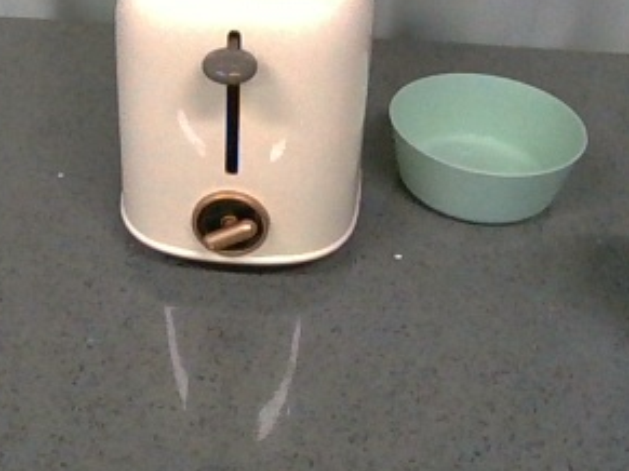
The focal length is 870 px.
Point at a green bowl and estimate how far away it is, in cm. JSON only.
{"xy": [487, 145], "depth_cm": 58.6}
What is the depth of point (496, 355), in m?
0.43
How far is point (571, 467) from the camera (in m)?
0.37
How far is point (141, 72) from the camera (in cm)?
41.0
